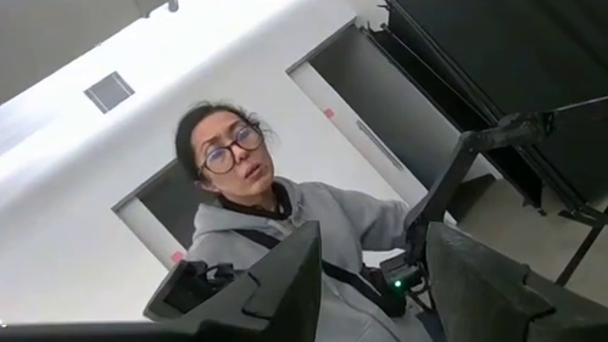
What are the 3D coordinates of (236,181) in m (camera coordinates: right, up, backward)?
(-0.116, -0.019, -0.714)

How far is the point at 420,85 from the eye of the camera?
2534 mm

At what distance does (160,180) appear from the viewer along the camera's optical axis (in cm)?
300.5

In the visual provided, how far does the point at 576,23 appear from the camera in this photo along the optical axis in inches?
79.57

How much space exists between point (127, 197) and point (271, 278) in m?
3.104

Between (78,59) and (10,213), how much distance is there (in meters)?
1.187

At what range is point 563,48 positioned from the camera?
6.730ft

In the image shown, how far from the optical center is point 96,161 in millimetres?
2934

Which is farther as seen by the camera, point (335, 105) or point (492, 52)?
point (335, 105)

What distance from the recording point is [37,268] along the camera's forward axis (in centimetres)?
272.3

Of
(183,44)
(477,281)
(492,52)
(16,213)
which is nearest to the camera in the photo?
(477,281)

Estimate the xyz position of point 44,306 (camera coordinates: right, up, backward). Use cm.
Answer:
(-164.9, -86.4, -267.9)

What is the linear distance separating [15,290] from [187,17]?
229.7cm

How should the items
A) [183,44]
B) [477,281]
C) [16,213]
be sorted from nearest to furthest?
[477,281] → [16,213] → [183,44]

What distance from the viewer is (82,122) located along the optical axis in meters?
2.981

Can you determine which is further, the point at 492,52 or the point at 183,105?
the point at 183,105

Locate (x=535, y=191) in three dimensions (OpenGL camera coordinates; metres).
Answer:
(1.647, -0.147, -2.650)

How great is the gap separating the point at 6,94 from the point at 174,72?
108.7 cm

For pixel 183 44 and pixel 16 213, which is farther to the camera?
pixel 183 44

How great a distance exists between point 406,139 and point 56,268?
284.0 cm

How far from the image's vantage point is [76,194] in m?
2.860

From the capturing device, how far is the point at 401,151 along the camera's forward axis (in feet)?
11.810

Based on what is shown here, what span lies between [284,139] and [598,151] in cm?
219.1
